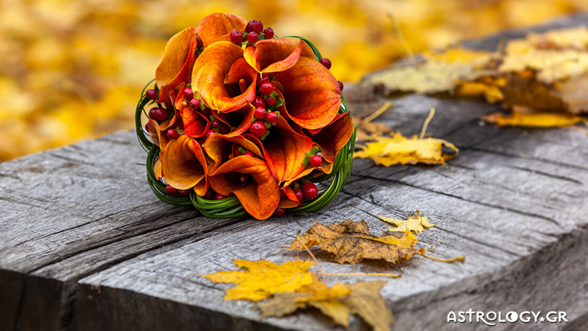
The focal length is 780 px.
(1) wondering how long the leaf stem seen at (365, 275) is
Answer in a sentence.
Solution: Measured end to end, the leaf stem seen at (365, 275) is approximately 68mm.
(2) Does the width of the flower arrangement exceed 300mm?
Solution: nope
(3) How far is the leaf stem seen at (365, 275) from where the picture was taken? Answer in a sentence.
Solution: The camera depth at the leaf stem seen at (365, 275) is 660mm.
(4) distance from camera to the orange calla lily seen at (176, 62)? Answer in a sentence.
Solution: The camera is separated from the orange calla lily seen at (176, 62) by 775mm.
(5) Need depth of the yellow maple leaf seen at (264, 278) from the camera. Answer in a sentence.
Solution: The yellow maple leaf seen at (264, 278) appears at a camera distance of 649mm.
